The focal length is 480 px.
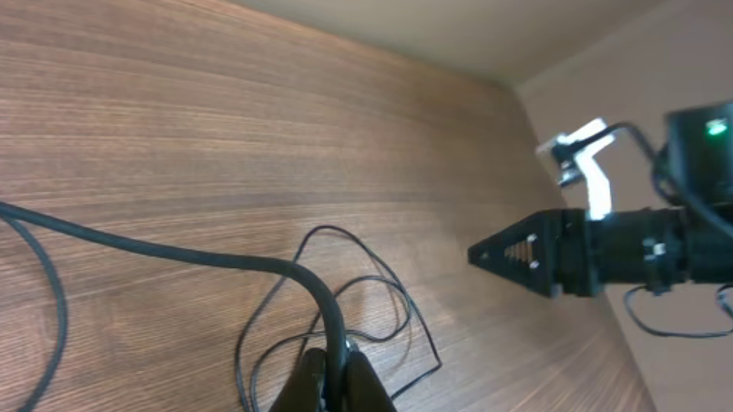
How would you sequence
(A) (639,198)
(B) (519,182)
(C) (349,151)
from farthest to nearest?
1. (A) (639,198)
2. (B) (519,182)
3. (C) (349,151)

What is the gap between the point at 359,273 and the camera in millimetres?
475

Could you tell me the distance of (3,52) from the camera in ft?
0.999

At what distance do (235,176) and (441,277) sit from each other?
28.6cm

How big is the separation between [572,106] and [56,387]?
100.8 centimetres

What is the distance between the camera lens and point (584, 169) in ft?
1.263

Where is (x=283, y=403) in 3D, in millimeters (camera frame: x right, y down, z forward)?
(-12, 29, 69)

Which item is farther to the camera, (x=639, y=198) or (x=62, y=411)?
(x=639, y=198)

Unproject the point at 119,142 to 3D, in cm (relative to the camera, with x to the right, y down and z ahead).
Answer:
(-18.3, -4.7, 34.0)

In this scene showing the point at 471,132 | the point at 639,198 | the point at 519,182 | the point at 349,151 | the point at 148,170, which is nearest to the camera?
the point at 148,170

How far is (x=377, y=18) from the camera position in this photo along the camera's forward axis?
64.2 centimetres

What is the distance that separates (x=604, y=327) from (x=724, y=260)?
0.628m

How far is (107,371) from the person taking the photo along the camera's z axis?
27.9 cm

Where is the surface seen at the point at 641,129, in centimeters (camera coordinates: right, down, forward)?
(52.2, -14.6, 93.0)

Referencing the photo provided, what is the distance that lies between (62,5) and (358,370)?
15.76 inches

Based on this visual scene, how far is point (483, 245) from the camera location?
0.417 meters

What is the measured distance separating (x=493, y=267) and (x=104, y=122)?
33.0cm

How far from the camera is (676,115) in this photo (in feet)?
1.088

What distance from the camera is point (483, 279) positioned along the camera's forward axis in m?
0.642

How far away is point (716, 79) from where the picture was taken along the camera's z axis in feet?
2.801

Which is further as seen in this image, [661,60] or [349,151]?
[661,60]

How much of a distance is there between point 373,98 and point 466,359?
1.112ft

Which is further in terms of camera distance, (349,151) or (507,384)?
(507,384)
